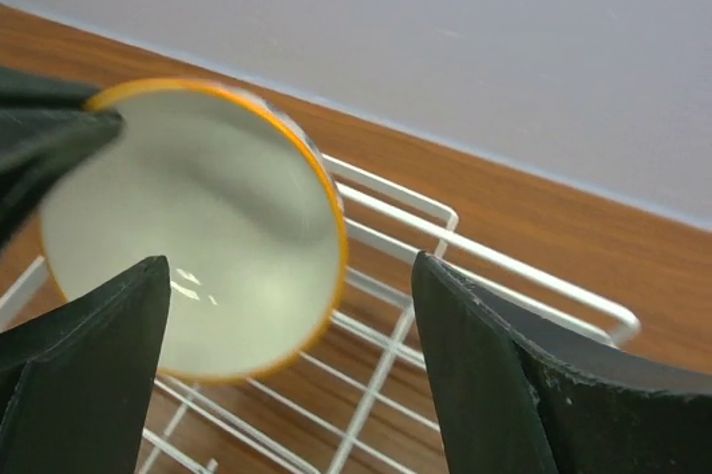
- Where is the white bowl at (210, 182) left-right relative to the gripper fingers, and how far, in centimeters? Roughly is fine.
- 3cm left.
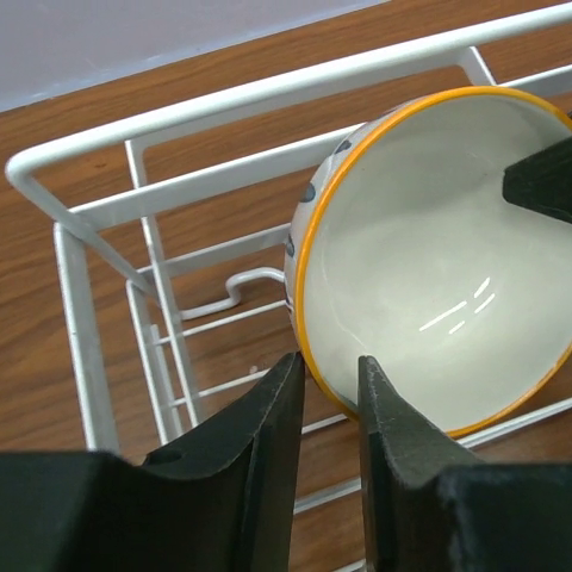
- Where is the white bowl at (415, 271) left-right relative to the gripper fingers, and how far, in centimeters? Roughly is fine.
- 3cm right.
